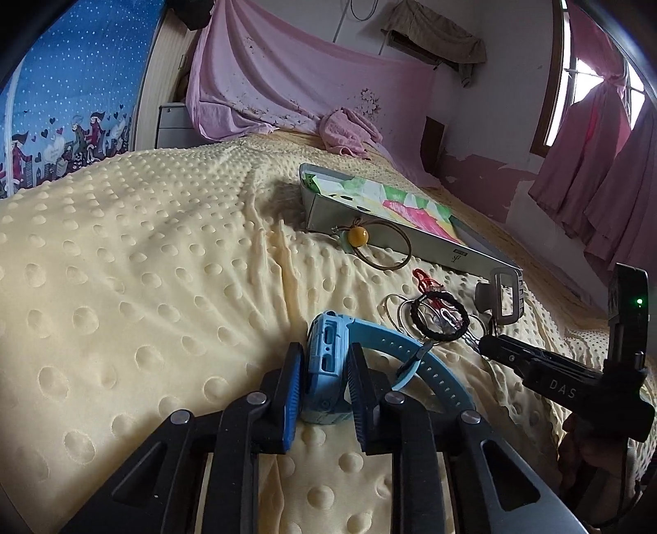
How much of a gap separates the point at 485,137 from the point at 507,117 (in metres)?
0.236

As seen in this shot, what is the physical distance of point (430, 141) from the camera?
157.8 cm

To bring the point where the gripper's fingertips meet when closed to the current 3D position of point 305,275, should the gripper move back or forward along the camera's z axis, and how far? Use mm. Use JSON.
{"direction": "forward", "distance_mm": 46}

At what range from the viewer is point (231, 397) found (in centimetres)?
9.8

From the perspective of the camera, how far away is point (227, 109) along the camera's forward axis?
100.6cm

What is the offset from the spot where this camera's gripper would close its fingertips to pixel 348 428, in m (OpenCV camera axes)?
(0.012, 0.034, -0.023)

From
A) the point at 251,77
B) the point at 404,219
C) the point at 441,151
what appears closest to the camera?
the point at 404,219

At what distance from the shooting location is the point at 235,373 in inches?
4.19

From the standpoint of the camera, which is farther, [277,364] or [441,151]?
[441,151]

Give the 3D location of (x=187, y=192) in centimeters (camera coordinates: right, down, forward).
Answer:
(-14.1, -9.6, 22.0)

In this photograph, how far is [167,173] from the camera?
0.766ft

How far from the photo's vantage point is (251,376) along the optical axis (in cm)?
10.9

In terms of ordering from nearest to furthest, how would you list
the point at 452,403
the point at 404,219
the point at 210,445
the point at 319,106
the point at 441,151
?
the point at 210,445, the point at 452,403, the point at 404,219, the point at 319,106, the point at 441,151

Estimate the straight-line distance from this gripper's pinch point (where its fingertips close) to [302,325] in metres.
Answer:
0.021

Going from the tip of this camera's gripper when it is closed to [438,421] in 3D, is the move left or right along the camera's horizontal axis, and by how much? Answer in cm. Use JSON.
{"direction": "right", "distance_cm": 3.7}

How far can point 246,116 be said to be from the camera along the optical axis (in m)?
1.061

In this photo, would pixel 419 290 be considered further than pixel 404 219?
No

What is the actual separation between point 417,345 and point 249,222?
0.538 ft

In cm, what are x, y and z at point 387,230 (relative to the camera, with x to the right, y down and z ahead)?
(6.3, -5.6, 24.5)

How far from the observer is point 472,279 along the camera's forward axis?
28.6 cm

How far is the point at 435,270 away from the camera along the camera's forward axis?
273 mm

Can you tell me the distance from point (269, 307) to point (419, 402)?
0.097m

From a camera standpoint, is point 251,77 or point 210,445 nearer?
point 210,445

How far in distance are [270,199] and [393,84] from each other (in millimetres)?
1793

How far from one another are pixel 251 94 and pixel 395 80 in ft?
3.378

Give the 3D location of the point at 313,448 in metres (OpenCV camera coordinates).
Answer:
(-0.005, 0.072, 0.096)

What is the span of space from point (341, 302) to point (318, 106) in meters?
1.585
